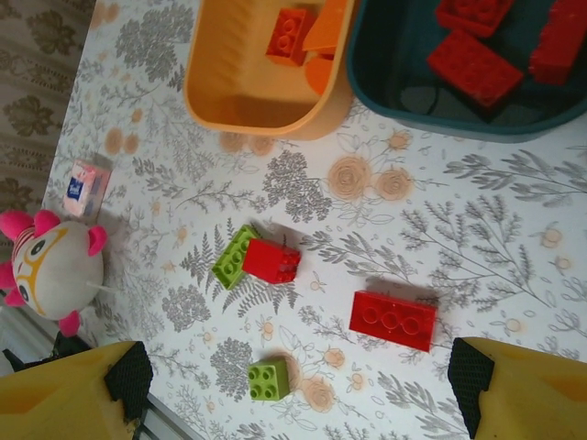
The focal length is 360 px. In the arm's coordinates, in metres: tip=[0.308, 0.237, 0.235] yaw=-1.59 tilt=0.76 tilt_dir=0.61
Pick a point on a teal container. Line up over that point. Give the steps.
Teal container: at (396, 32)
Spot straight below the gripper: (432, 298)
Offset right in the image ~ -0.010 m
Offset up in the image ~ 0.224 m
Image right, in the arm's axes = (cos(yaw), sin(yaw)) = (cos(-1.59), sin(-1.59)) = (-0.019, -1.000)
Image up, in the arm's axes = (-sin(yaw), cos(yaw)) = (1.000, -0.019)
Move = offset right * image right + offset up * image up = -0.010 * (-0.019, -1.000) + 0.224 * (1.000, -0.019) = (0.224, 0.006) m
Target = tip + move = (0.308, 0.237) + (0.224, 0.006) = (0.532, 0.243) m
Length of the move = sqrt(0.224**2 + 0.006**2) = 0.224 m
Lined up to begin with (within 0.02 m)? 0.224 >= 0.02, so no
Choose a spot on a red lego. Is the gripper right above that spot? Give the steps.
Red lego: at (394, 320)
Spot straight below the gripper: (432, 298)
Offset right in the image ~ -0.026 m
Offset up in the image ~ -0.015 m
Image right, in the arm's axes = (cos(yaw), sin(yaw)) = (cos(-1.59), sin(-1.59)) = (-0.019, -1.000)
Image up, in the arm's axes = (-sin(yaw), cos(yaw)) = (1.000, -0.019)
Move = offset right * image right + offset up * image up = -0.026 * (-0.019, -1.000) + (-0.015) * (1.000, -0.019) = (-0.015, 0.026) m
Target = tip + move = (0.308, 0.237) + (-0.015, 0.026) = (0.293, 0.263) m
Length of the move = sqrt((-0.015)**2 + 0.026**2) = 0.030 m
Lined up (within 0.02 m)? 0.030 >= 0.02, so no
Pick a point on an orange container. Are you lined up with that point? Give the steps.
Orange container: at (237, 92)
Spot straight below the gripper: (432, 298)
Offset right in the image ~ -0.186 m
Offset up in the image ~ 0.219 m
Image right, in the arm's axes = (cos(yaw), sin(yaw)) = (cos(-1.59), sin(-1.59)) = (-0.019, -1.000)
Image up, in the arm's axes = (-sin(yaw), cos(yaw)) = (1.000, -0.019)
Move = offset right * image right + offset up * image up = -0.186 * (-0.019, -1.000) + 0.219 * (1.000, -0.019) = (0.223, 0.182) m
Target = tip + move = (0.308, 0.237) + (0.223, 0.182) = (0.531, 0.419) m
Length of the move = sqrt(0.223**2 + 0.182**2) = 0.288 m
Lined up (within 0.02 m)? 0.288 >= 0.02, so no
